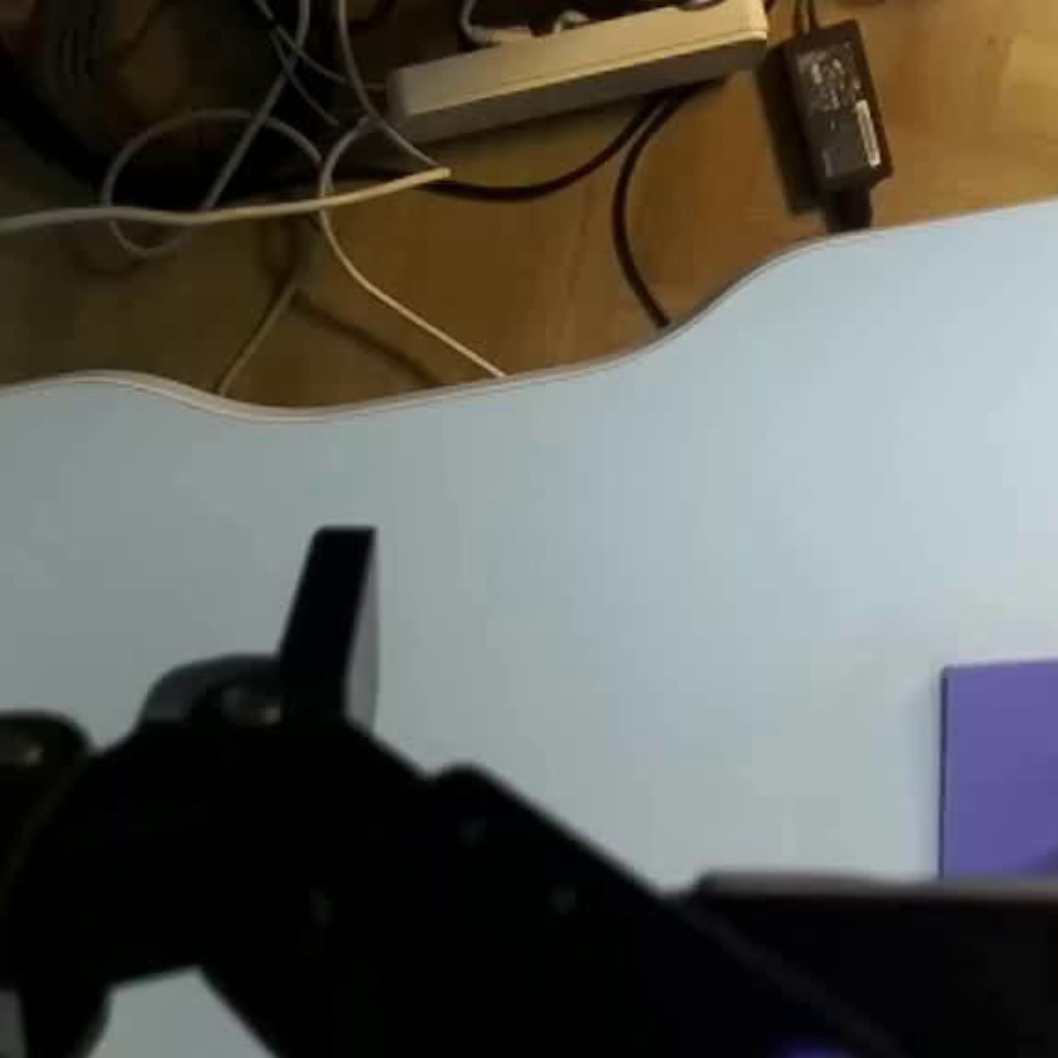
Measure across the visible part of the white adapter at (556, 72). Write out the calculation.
True span ≈ 31.6 cm
Edge pixels: (389, 111), (766, 25)
Apparent span = √((766 - 389)² + (111 - 25)²) = 387 px
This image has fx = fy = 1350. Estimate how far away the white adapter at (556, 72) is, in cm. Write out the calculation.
Distance = focal length · true span / apparent span = 1350 · 31.6 / 387 = 110.2 cm
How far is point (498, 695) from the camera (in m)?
0.502
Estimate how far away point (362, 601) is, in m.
0.138
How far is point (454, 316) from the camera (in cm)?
120.6
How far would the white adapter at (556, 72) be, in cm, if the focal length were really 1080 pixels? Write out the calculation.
Distance = focal length · true span / apparent span = 1080 · 31.6 / 387 = 88.2 cm
